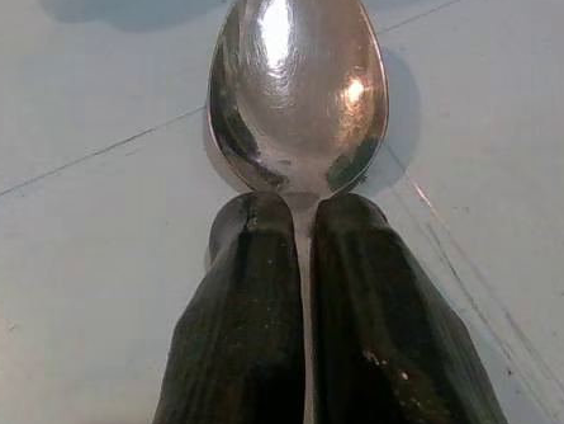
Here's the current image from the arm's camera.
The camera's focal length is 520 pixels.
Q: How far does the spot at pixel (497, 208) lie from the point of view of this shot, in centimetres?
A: 11.3 centimetres
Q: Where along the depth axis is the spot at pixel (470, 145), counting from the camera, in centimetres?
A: 12.1 centimetres
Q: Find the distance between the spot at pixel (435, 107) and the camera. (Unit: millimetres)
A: 127 millimetres
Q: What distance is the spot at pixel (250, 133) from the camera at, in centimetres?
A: 12.1 centimetres
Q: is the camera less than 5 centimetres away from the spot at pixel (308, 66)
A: No
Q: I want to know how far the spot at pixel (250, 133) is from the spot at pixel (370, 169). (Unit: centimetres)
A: 3.0 centimetres
